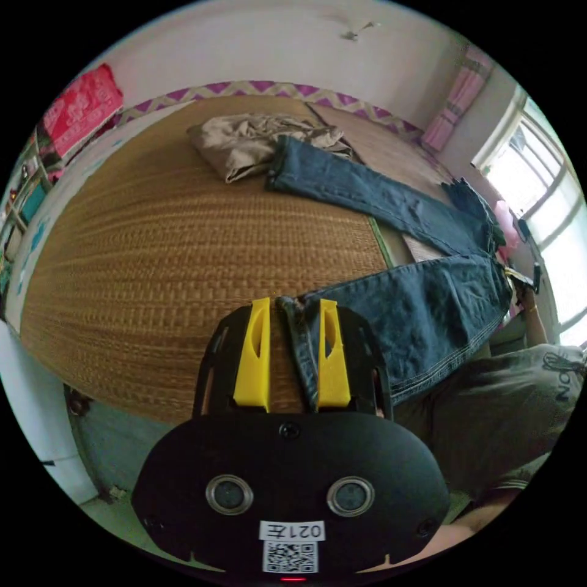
The real-world distance between the woven mat seen at (171, 244) and the spot at pixel (254, 244) is approximately 119 millimeters.
In this image, the depth of the woven mat seen at (171, 244) is roughly 197 millimeters.
From where the picture was taken, the spot at pixel (172, 305) is about 169 millimeters away.
